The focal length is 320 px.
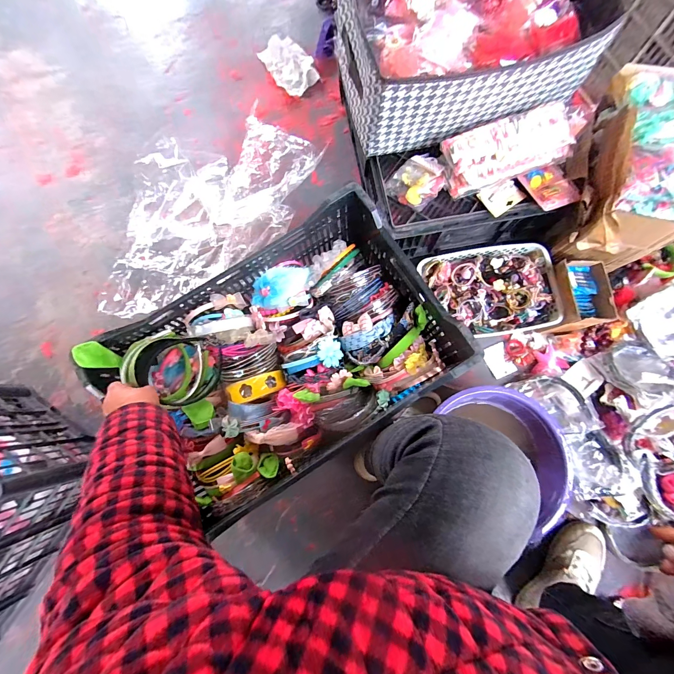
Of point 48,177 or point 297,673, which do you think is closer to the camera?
point 297,673

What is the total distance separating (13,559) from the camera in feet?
2.09

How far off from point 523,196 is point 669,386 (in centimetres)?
49.6

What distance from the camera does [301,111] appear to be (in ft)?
3.10

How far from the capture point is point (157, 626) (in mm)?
162

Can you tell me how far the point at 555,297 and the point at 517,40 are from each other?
18.31 inches

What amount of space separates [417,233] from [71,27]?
133.6 cm

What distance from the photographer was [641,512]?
62.8cm

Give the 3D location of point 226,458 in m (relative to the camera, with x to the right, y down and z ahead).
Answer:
(-0.210, 0.233, 0.607)

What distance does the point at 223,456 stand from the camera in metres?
0.61

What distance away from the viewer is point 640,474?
0.63 m

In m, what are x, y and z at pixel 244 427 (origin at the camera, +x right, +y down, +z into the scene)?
(-0.177, 0.174, 0.610)

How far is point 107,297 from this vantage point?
0.81m

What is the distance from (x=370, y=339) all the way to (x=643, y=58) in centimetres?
97.0

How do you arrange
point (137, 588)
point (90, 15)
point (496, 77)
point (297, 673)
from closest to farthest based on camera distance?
point (297, 673), point (137, 588), point (496, 77), point (90, 15)

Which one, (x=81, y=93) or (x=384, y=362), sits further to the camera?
(x=81, y=93)

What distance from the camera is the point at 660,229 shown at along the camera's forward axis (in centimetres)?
55.8

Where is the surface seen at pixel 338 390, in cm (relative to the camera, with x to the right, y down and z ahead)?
(0.5, 10.8, 63.3)

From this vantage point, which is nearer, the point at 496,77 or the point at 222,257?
the point at 496,77

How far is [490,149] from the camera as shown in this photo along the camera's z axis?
1.896ft

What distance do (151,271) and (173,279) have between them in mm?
74

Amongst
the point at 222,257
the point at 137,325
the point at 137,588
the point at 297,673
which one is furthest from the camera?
the point at 222,257

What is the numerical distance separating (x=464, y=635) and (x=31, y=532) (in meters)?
0.82
